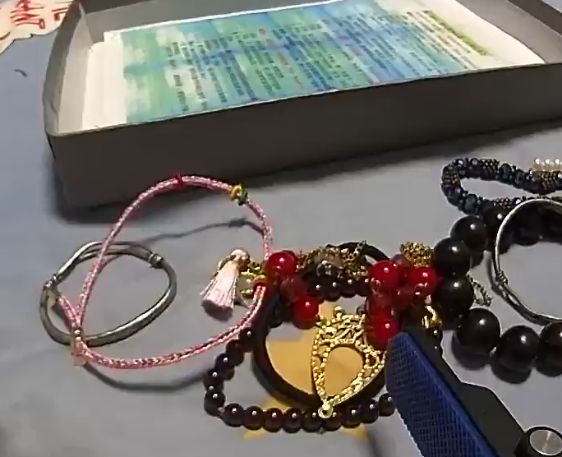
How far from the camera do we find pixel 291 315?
15.6 centimetres

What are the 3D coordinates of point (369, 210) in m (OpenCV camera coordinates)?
(0.034, -0.007, 0.193)

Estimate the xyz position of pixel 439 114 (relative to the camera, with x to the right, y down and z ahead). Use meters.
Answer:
(0.070, -0.048, 0.210)

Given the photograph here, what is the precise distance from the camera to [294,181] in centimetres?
20.4

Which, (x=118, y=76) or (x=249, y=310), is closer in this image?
(x=249, y=310)

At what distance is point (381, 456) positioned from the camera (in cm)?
12.7

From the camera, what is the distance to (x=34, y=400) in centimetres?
12.9

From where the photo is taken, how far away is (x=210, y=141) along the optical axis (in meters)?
0.186

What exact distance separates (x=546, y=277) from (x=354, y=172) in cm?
9.0

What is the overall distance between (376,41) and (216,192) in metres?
0.169

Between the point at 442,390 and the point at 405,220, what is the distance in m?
0.106

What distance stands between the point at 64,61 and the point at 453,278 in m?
0.223

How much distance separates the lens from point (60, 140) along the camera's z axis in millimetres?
169

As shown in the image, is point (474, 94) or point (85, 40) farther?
point (85, 40)

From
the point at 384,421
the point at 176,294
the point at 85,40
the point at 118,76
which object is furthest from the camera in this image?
the point at 85,40

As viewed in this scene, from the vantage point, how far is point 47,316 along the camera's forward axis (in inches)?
6.06

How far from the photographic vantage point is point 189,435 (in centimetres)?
12.8

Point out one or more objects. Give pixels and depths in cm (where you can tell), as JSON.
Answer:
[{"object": "shallow grey box", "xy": [329, 127], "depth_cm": 19.8}, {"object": "pink cord bracelet", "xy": [181, 267]}, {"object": "gold pendant", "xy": [345, 353], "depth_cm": 14.8}, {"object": "grey bangle", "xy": [109, 304]}, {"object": "chunky black bead bracelet", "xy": [550, 304]}, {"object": "dark small-bead strand", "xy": [263, 407]}]
